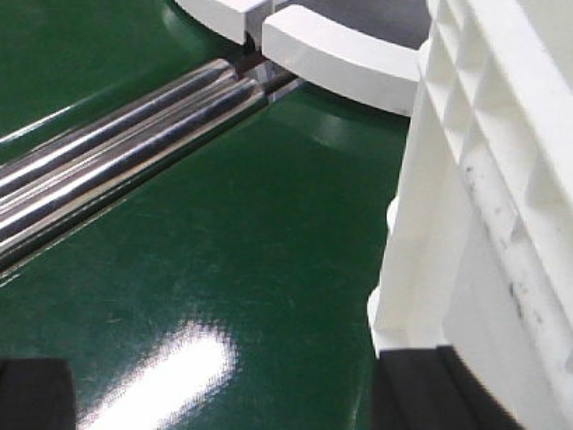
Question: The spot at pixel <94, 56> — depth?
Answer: About 0.597 m.

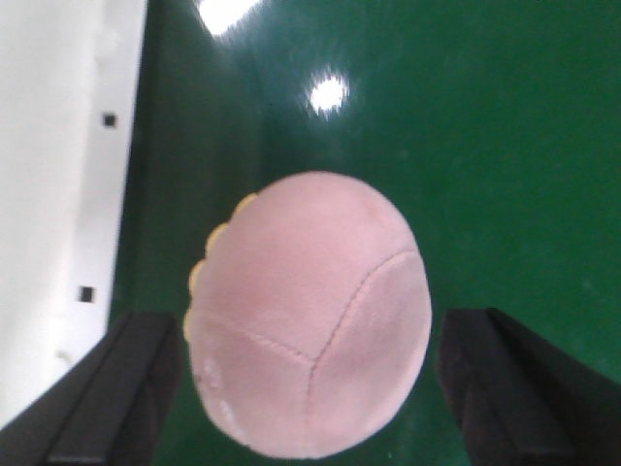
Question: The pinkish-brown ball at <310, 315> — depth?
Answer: About 0.126 m.

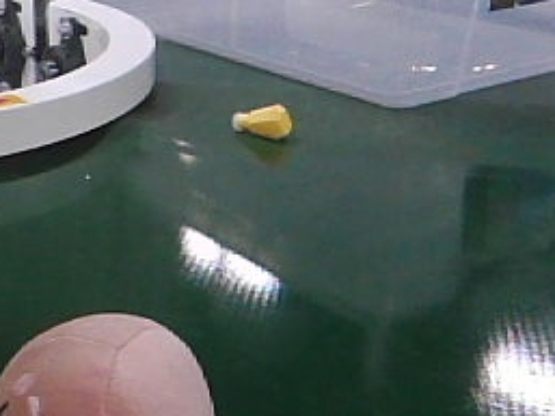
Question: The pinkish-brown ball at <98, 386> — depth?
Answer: About 0.338 m.

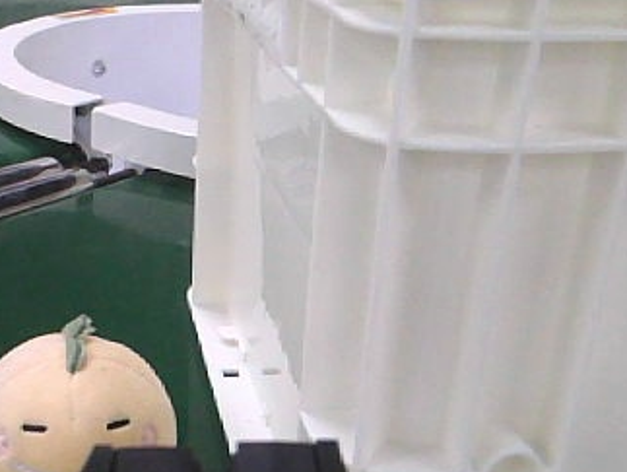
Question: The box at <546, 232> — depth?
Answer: About 0.243 m.

